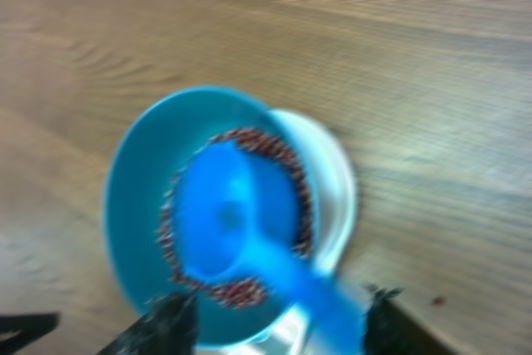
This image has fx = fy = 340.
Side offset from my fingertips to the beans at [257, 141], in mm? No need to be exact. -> left by 22
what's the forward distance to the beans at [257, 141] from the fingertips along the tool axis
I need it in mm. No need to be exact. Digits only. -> 175
